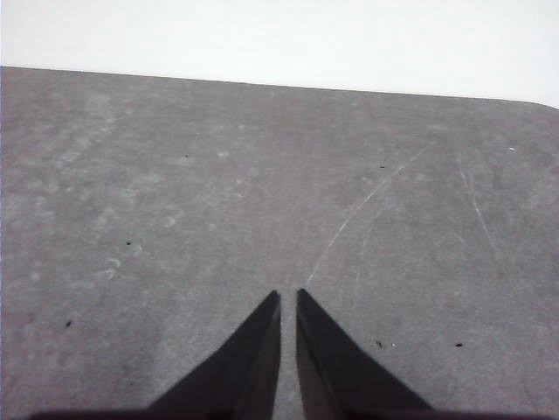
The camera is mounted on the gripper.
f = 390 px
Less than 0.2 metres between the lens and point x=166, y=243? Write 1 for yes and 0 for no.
0
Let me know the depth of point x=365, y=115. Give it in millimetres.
606 millimetres.
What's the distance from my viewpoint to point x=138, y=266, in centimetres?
29.5 centimetres.
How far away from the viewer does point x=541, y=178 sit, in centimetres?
47.3 centimetres.
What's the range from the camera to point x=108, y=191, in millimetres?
375 millimetres.
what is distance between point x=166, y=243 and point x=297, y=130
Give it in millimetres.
278 millimetres.
